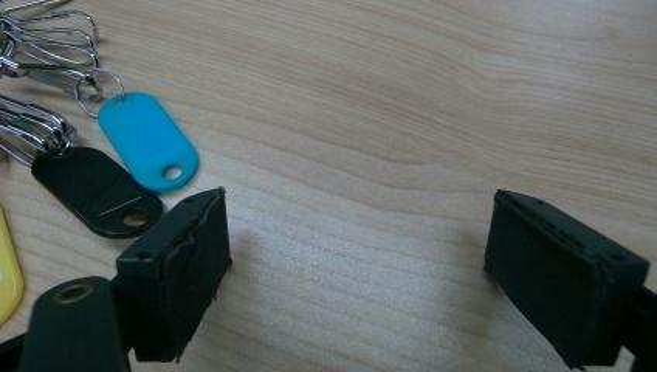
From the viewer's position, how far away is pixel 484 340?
96mm

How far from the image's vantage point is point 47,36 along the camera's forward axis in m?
0.15

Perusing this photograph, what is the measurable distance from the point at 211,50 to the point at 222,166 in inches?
2.30

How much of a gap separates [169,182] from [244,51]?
6.6 cm

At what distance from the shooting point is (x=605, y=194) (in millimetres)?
117

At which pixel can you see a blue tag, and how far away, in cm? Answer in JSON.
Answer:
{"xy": [146, 141], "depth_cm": 11.9}

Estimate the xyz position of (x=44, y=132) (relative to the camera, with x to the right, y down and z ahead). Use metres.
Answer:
(-0.099, -0.019, 0.117)

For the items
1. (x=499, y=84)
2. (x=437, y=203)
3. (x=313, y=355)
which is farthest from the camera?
(x=499, y=84)

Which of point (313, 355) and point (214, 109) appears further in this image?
point (214, 109)

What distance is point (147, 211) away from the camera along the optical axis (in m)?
0.11

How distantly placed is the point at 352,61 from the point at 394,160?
5.0 cm

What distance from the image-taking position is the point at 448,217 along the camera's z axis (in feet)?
0.37

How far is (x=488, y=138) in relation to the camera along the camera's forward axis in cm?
12.6

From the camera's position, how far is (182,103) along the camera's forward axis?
0.430ft

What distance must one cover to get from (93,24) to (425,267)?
6.59 inches

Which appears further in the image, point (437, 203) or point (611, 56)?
point (611, 56)

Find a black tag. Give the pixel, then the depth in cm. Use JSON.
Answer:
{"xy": [93, 189], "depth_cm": 11.0}

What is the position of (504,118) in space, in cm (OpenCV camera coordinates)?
(6.9, -2.6, 13.0)

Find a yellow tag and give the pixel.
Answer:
(5, 272)

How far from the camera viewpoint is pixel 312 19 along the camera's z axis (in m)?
0.15
